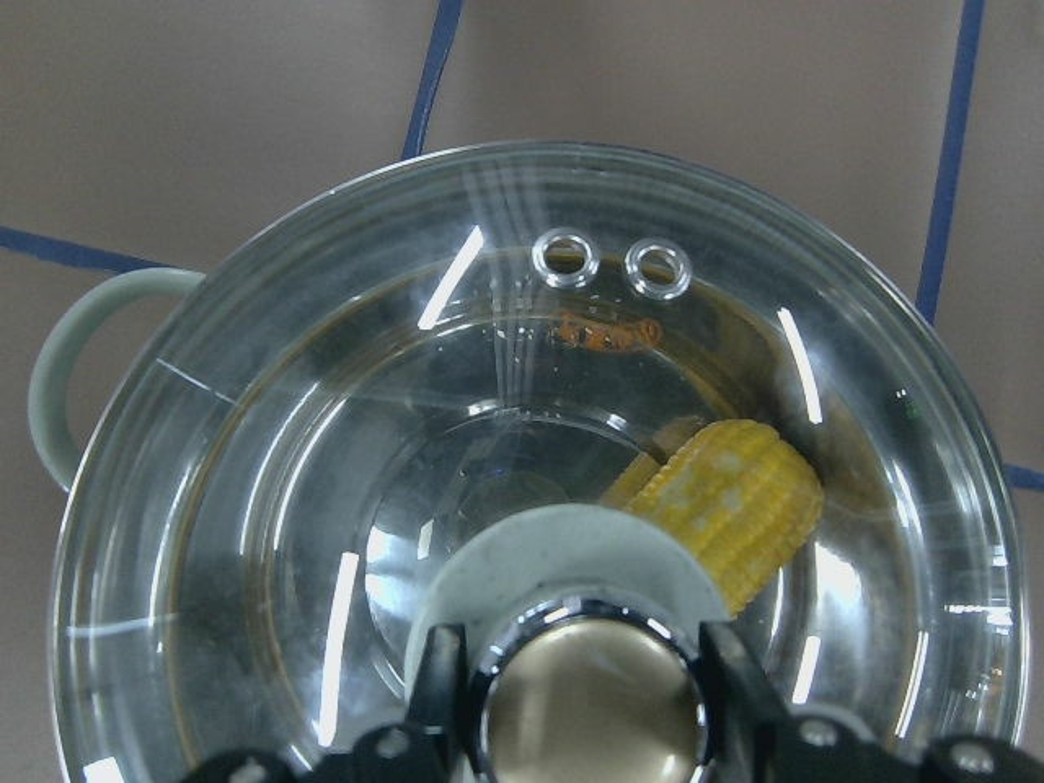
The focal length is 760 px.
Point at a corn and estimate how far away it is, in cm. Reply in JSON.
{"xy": [738, 496], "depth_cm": 23.6}
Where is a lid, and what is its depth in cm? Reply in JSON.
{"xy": [451, 346], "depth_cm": 26.3}
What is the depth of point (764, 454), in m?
0.24
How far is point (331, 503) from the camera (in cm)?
27.2
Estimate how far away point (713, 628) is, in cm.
15.0
